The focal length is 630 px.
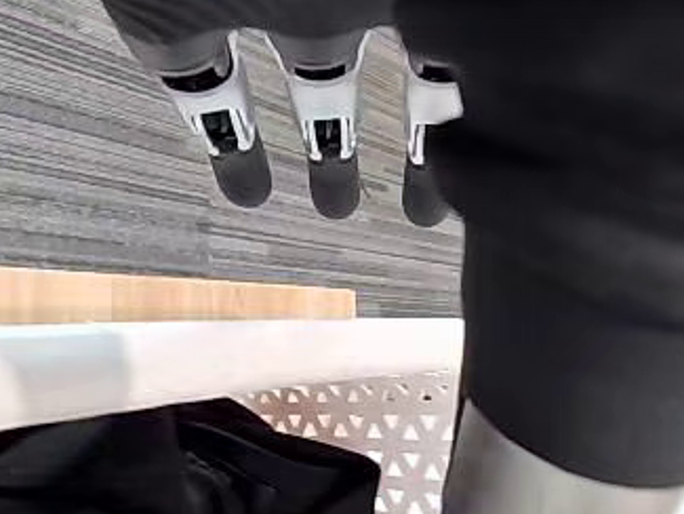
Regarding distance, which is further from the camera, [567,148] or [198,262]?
[198,262]

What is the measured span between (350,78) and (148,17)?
0.065m

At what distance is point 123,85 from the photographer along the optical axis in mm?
746

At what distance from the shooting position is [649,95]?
50 millimetres

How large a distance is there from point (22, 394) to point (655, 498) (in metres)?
0.087

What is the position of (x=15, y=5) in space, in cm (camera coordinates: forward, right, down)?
(66.7, -32.0, -24.5)

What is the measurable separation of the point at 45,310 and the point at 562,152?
93 millimetres

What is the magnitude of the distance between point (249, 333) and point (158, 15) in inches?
2.57

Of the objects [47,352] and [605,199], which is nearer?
[605,199]

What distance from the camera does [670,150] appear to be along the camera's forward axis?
4.9 cm

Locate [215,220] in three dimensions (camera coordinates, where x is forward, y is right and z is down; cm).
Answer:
(82.6, -15.9, -4.5)

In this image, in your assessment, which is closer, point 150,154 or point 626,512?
point 626,512

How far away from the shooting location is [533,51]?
5.4cm

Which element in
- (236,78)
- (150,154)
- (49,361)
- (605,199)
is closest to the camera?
(605,199)

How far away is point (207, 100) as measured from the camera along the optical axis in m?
0.154

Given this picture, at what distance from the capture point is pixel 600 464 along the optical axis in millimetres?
58

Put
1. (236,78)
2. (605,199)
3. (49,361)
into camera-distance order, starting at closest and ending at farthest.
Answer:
1. (605,199)
2. (49,361)
3. (236,78)

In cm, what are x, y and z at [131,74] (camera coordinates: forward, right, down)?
(75.4, -23.7, -20.4)

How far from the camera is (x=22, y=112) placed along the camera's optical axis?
0.660 meters

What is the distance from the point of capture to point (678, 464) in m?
0.061

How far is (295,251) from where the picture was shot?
92.6 centimetres

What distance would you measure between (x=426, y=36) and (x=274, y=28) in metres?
0.036
